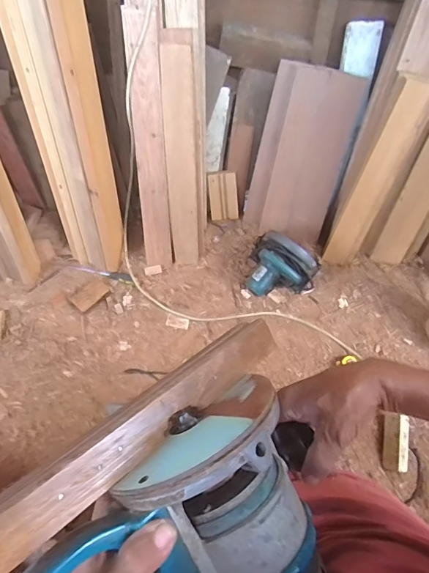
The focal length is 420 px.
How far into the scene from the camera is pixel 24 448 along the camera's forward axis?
1.249m

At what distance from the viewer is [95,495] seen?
0.298 metres

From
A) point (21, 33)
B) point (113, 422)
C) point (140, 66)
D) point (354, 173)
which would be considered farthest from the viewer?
point (354, 173)

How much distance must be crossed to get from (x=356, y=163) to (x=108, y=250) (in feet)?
2.877

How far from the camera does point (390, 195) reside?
1352 millimetres

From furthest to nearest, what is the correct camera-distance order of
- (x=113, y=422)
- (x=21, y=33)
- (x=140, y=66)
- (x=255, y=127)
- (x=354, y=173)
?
(x=255, y=127), (x=354, y=173), (x=140, y=66), (x=21, y=33), (x=113, y=422)

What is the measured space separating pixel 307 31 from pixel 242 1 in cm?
22.1

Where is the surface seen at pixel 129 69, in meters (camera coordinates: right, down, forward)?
(-0.237, -0.602, 1.156)

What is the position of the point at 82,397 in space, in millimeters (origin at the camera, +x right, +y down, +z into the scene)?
(-422, 354, 1329)

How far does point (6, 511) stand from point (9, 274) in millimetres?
1386

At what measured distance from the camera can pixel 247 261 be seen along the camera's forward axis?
60.55 inches

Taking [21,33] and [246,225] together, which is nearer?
[21,33]

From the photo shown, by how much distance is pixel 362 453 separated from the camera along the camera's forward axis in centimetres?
123.2

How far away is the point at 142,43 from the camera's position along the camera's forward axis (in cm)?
110.8

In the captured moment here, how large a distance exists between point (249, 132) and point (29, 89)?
73.0 cm

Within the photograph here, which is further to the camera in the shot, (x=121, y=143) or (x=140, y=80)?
(x=121, y=143)

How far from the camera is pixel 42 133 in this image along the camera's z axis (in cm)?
120.7

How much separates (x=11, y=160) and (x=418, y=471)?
1.638m

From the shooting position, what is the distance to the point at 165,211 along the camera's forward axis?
138.2cm

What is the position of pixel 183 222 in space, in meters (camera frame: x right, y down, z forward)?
(-0.105, -0.216, 1.404)

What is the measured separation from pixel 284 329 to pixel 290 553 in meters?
1.104

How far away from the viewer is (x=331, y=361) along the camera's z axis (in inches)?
53.31
